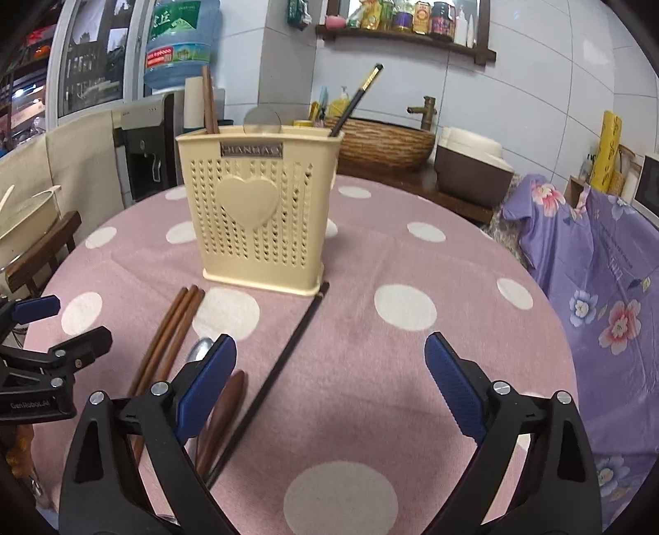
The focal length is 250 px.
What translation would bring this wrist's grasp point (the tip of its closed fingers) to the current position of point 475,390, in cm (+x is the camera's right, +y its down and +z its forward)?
(4.7, 0.4, -6.4)

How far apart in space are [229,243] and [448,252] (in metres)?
0.308

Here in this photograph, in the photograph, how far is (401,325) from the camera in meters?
0.233

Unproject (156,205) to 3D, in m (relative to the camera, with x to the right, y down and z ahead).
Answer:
(-0.343, -0.119, 0.404)

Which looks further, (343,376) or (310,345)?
(310,345)

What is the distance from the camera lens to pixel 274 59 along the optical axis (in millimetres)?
666

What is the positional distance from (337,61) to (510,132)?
81.2 cm

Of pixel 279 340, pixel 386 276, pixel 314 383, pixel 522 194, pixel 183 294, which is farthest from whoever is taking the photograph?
pixel 522 194

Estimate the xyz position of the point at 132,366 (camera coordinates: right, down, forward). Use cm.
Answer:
(-16.9, 8.6, 15.4)

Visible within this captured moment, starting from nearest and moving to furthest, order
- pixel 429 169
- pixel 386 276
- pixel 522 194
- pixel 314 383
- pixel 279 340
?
pixel 314 383, pixel 279 340, pixel 386 276, pixel 522 194, pixel 429 169

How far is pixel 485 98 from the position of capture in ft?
2.366

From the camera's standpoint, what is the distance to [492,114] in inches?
29.39

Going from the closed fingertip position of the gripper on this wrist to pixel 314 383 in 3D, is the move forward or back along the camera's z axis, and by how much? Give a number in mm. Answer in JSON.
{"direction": "forward", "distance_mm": 47}

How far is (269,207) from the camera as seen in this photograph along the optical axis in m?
0.199

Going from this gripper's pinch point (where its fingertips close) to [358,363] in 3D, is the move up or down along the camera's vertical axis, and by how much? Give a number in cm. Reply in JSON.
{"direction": "down", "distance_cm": 4.4}

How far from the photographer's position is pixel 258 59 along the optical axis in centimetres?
61.3

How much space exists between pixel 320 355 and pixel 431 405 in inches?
3.94

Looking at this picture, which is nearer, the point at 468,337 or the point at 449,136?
the point at 468,337

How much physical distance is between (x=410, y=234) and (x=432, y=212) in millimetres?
142

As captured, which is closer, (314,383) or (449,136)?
(314,383)

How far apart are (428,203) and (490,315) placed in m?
0.344

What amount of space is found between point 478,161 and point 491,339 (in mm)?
471

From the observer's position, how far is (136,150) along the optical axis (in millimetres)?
645

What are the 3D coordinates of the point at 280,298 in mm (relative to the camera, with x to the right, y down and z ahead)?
(-50, 32, 247)

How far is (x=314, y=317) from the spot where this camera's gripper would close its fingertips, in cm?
10.5

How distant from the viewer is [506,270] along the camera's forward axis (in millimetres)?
337

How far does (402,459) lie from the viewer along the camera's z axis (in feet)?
0.424
